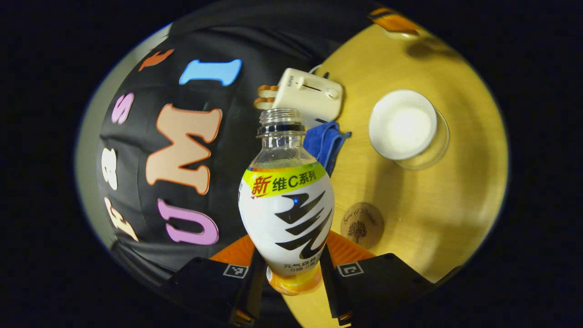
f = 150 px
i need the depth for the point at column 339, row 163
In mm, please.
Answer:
230 mm
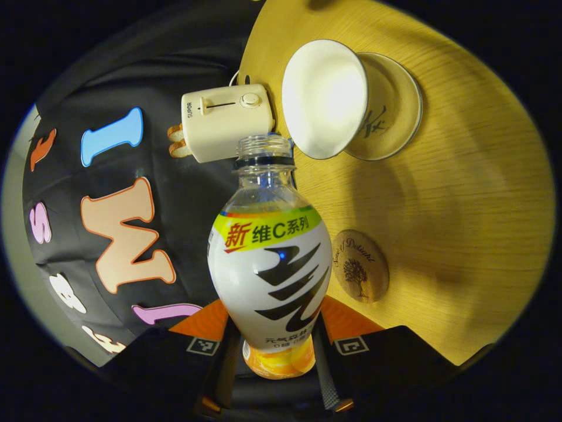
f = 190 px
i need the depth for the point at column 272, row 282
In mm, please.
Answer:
67 mm
